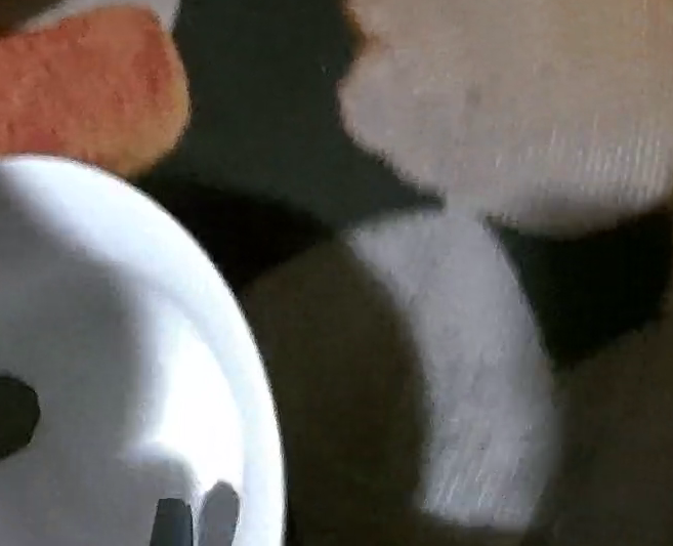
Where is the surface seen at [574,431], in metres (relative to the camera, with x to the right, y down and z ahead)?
(0.051, 0.031, 0.123)

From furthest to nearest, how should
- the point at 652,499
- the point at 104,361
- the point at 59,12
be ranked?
the point at 59,12, the point at 104,361, the point at 652,499

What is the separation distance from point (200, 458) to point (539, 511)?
75 millimetres

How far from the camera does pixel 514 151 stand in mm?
136

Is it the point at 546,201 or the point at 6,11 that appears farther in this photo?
the point at 6,11

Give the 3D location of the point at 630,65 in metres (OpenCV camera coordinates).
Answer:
(0.071, -0.051, 0.134)

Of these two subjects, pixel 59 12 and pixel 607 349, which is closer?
pixel 607 349

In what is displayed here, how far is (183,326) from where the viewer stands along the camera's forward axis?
0.440 feet

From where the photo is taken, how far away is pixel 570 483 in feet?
0.396

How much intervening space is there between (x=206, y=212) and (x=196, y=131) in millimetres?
22

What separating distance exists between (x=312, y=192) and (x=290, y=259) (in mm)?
16

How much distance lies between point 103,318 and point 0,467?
0.161 ft

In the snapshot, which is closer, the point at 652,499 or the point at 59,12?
the point at 652,499

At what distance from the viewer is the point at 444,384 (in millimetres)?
130

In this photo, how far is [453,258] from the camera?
134 mm

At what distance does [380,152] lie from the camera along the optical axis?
0.464 ft

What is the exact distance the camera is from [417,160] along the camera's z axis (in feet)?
0.458

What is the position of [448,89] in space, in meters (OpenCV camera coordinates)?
(0.027, -0.043, 0.141)

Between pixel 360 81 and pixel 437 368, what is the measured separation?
0.068 metres

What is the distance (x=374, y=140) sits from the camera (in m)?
0.142

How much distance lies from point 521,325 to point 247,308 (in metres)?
0.061

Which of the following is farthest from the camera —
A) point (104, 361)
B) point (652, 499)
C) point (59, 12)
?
point (59, 12)

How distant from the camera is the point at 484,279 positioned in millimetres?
132
